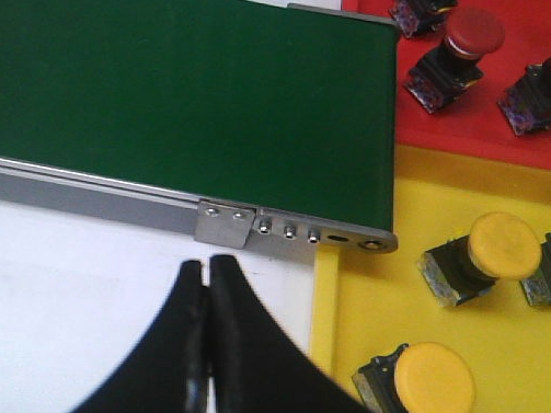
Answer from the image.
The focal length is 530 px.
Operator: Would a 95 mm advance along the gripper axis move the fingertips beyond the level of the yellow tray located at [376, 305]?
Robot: no
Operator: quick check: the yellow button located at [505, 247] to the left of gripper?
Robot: no
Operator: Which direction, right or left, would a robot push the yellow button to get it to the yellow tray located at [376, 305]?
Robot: left
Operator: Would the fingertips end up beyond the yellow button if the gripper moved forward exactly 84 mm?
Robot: no
